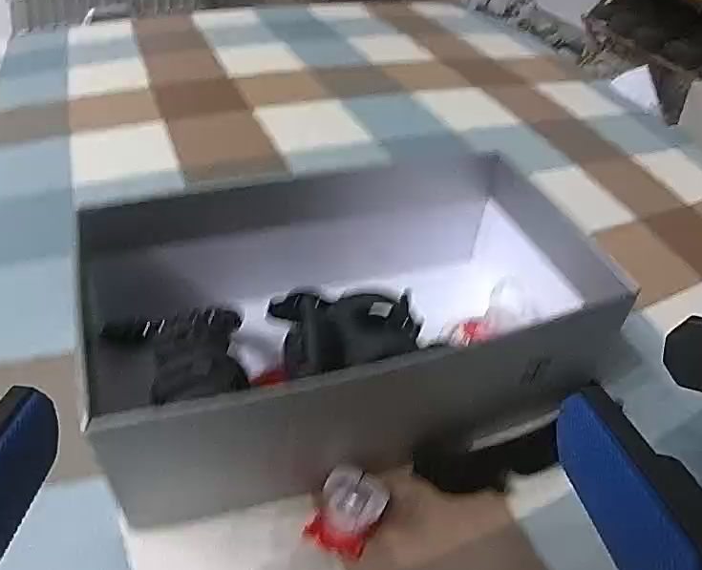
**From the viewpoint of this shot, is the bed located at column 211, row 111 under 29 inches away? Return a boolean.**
true

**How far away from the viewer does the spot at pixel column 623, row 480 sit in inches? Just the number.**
3.3

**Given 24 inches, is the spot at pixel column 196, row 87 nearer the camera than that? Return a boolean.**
true

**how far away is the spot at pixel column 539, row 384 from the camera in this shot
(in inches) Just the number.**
7.8

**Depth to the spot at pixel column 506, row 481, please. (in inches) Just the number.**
7.9

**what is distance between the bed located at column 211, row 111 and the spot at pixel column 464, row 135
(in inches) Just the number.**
6.9

